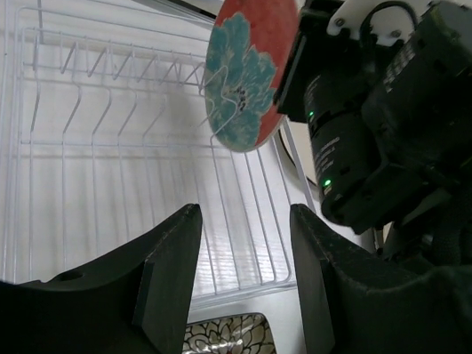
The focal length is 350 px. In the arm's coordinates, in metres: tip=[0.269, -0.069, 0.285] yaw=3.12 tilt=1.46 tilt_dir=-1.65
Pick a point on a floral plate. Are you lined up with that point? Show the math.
Floral plate: at (226, 348)
Going straight down, the gripper lands at: (138, 311)
Offset right in the image ≈ 0.097 m
Offset up in the image ≈ -0.031 m
Image right, in the arm's axes = (cos(yaw), sin(yaw)) = (cos(3.12), sin(3.12)) = (-1.000, 0.022)
Image up, in the arm's axes = (-sin(yaw), cos(yaw)) = (-0.022, -1.000)
Move = offset right × image right + offset up × image up = 0.097 × (-1.000, 0.022) + (-0.031) × (-0.022, -1.000) = (-0.096, 0.033) m
Goal = tip + move = (0.269, -0.069) + (-0.096, 0.033) = (0.173, -0.036) m
Length of the move = √((-0.096)² + 0.033²) = 0.102 m
Lined up (within 0.02 m)? 0.102 ≥ 0.02, so no
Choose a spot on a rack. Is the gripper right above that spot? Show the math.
Rack: at (100, 143)
Going straight down, the gripper lands at: (138, 311)
Offset right in the image ≈ -0.078 m
Offset up in the image ≈ 0.186 m
Image right, in the arm's axes = (cos(yaw), sin(yaw)) = (cos(3.12), sin(3.12)) = (-1.000, 0.022)
Image up, in the arm's axes = (-sin(yaw), cos(yaw)) = (-0.022, -1.000)
Move = offset right × image right + offset up × image up = -0.078 × (-1.000, 0.022) + 0.186 × (-0.022, -1.000) = (0.074, -0.188) m
Goal = tip + move = (0.269, -0.069) + (0.074, -0.188) = (0.343, -0.257) m
Length of the move = √(0.074² + (-0.188)²) = 0.202 m
Lined up (within 0.02 m)? 0.202 ≥ 0.02, so no
